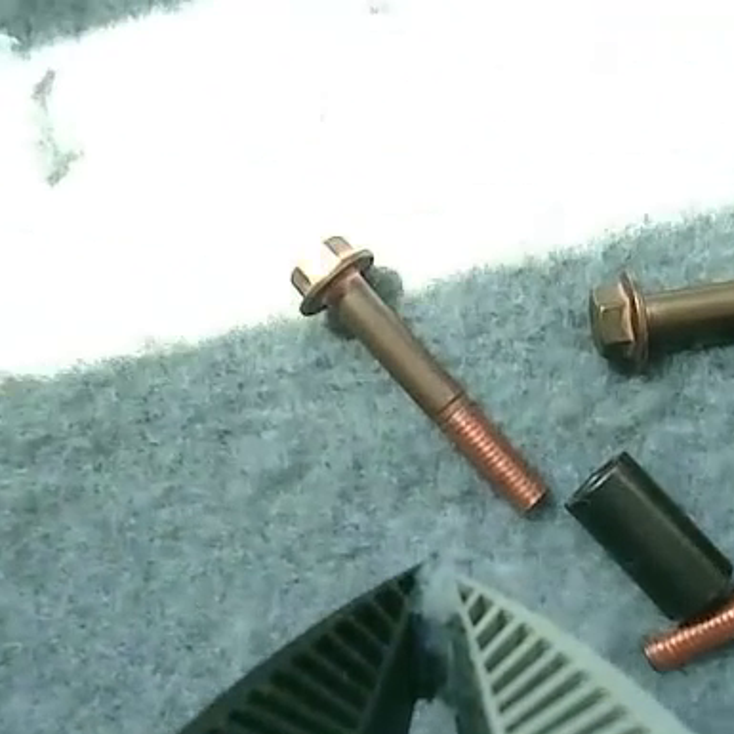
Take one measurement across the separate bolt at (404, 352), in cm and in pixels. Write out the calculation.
Physical span: about 7.0 cm
Edges: (317, 265), (546, 494)
Span in pixels = sqrt((546 - 317)^2 + (494 - 265)^2) = 324 px
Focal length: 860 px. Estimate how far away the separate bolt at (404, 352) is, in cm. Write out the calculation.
Depth = focal length * physical span / span in pixels = 860 * 7.0 / 324 = 18.6 cm
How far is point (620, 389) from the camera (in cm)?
19.2
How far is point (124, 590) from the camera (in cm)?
20.7
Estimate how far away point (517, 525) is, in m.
0.196
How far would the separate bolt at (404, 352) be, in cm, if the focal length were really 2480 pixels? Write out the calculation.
Depth = focal length * physical span / span in pixels = 2480 * 7.0 / 324 = 53.6 cm
